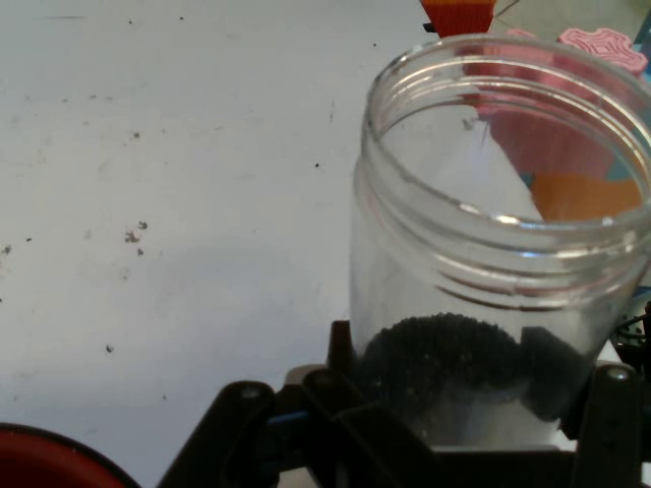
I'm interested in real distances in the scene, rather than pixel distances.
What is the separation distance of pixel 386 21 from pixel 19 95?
295mm

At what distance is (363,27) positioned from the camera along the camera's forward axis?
1.708ft

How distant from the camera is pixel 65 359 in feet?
0.93

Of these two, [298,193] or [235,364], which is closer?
[235,364]

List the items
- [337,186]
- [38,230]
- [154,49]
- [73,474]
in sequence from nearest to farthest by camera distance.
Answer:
1. [73,474]
2. [38,230]
3. [337,186]
4. [154,49]

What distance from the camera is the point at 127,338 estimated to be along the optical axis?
29.3 centimetres

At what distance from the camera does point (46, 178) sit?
368 millimetres

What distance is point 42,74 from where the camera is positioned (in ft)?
1.46

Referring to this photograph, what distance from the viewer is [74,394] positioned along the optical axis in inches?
10.68

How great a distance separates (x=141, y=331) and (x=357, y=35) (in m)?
0.33

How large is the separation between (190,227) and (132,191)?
0.05 metres

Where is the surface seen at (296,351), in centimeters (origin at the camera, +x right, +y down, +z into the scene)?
(-1.4, 5.1, 29.2)

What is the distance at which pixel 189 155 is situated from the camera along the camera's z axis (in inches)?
15.40

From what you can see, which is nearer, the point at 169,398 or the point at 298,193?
the point at 169,398

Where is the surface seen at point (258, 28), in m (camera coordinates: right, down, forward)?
(-0.055, -0.178, 0.510)

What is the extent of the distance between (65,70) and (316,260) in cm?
25.6

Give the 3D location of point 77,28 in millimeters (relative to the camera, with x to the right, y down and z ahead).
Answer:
(-197, -171, 493)

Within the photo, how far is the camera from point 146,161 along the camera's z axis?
0.39 meters

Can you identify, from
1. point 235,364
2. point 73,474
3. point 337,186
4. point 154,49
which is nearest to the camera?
point 73,474

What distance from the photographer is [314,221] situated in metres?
0.35

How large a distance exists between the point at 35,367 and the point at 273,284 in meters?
0.12

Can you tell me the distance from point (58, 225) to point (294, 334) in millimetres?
150

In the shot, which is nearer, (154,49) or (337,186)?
(337,186)
